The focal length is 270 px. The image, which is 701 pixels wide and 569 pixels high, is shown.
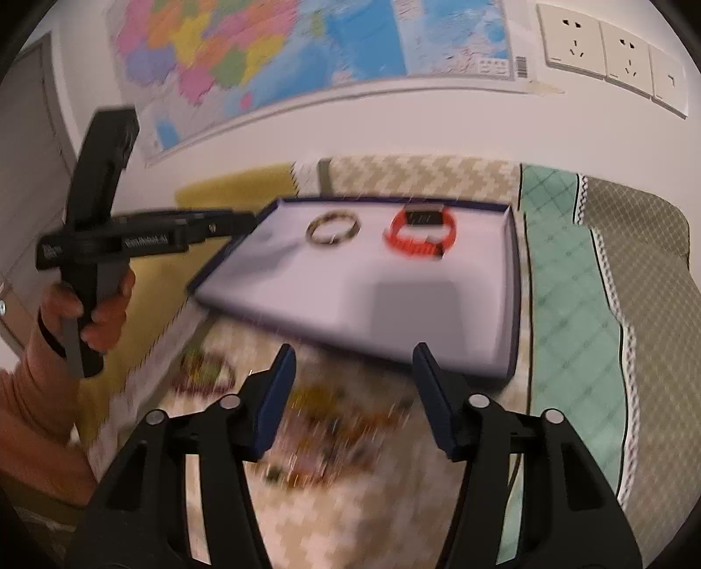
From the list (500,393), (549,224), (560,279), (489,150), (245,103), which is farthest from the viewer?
(245,103)

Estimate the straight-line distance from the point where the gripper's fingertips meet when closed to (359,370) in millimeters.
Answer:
60

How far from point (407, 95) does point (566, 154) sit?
22.5 centimetres

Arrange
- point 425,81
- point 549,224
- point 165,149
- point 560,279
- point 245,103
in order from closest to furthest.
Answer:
point 560,279 → point 549,224 → point 425,81 → point 245,103 → point 165,149

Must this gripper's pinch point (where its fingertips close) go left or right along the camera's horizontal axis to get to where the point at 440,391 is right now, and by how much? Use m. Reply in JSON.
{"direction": "right", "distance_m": 0.028}

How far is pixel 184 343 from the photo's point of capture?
0.780ft

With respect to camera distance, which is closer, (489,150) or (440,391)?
(440,391)

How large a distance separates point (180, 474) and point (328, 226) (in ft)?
0.972

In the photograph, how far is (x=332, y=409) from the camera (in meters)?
0.166

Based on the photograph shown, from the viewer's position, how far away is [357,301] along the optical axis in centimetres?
22.8

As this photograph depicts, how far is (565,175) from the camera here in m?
0.245

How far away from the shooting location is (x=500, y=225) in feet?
0.814

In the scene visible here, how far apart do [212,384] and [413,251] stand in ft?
0.708

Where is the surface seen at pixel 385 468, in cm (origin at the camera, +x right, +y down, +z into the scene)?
(1.9, 11.0, 13.0)

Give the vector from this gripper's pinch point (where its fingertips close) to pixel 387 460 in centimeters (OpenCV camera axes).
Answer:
(2.0, 7.0, 0.4)

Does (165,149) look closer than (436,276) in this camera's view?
No

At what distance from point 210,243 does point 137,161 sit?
0.636 metres

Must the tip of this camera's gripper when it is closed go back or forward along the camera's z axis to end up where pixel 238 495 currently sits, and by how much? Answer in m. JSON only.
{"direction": "back", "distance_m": 0.089}

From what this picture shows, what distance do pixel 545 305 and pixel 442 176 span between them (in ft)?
0.724

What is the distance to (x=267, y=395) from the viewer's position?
80mm

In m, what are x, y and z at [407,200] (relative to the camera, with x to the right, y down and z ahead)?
(0.060, -0.089, 0.282)

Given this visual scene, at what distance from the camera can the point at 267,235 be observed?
1.125ft

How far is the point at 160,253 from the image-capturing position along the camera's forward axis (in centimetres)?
12.8

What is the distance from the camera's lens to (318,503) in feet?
0.393

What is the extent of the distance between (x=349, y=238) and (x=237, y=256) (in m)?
0.139

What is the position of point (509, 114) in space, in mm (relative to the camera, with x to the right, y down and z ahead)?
(194, -207, 245)

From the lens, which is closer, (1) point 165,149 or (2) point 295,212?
(2) point 295,212
